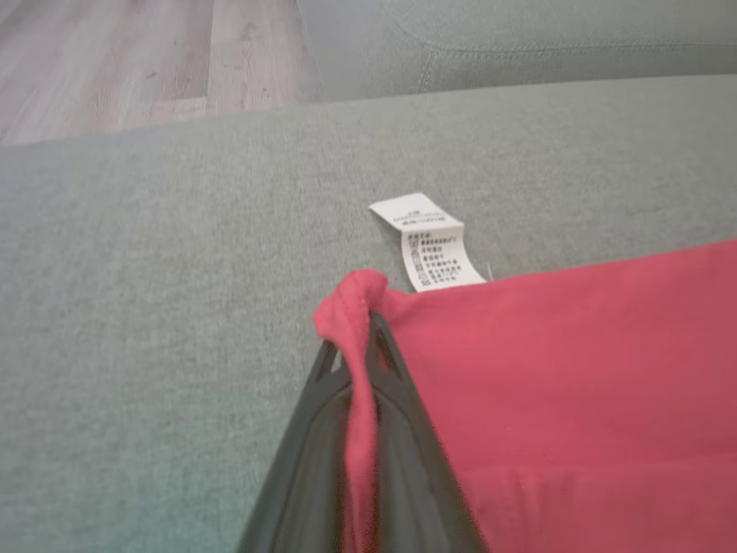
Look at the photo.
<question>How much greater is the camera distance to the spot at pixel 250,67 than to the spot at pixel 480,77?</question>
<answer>63.7 cm</answer>
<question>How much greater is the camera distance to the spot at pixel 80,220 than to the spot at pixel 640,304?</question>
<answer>3.0 cm</answer>
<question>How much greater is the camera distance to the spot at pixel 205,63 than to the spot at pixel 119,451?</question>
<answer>92.7 cm</answer>
